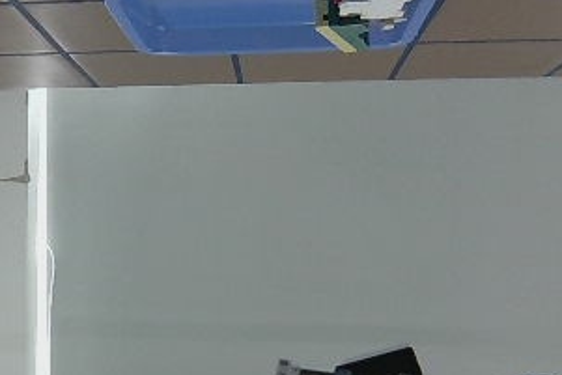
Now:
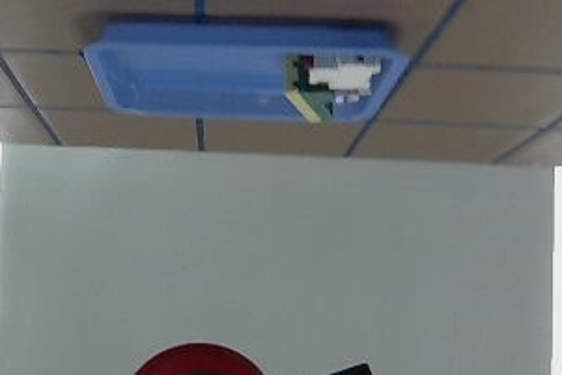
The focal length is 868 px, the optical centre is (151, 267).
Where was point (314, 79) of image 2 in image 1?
[345, 11]
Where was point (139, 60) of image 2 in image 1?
[164, 3]
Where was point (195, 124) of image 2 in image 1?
[230, 60]
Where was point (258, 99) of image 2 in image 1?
[290, 33]
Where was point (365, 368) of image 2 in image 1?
moved
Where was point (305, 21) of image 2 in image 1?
out of view
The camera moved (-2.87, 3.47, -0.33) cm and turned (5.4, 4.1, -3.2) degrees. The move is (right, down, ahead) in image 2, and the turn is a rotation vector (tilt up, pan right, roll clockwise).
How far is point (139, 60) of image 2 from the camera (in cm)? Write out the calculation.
In image 1: (164, 3)
Lens distortion: small
Corrected for the turn = (164, 3) rotated by (-5.4, -4.1, 3.2) degrees = (114, 89)
Parallax in y = 89 - 60 = 29 px
Pixels from centre = 89 - 267 = -178 px
Depth = (focal length * move down - pixels from centre * move ahead) / parallax = (868 * 3.47 - (-178) * (-0.33)) / 29 = (3011.96 - 58.74) / 29 = 2953.22 / 29 = 101.8 cm
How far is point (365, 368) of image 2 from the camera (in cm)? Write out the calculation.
In image 1: it moved, so can't triangulate
Estimated depth: about 29.3 cm
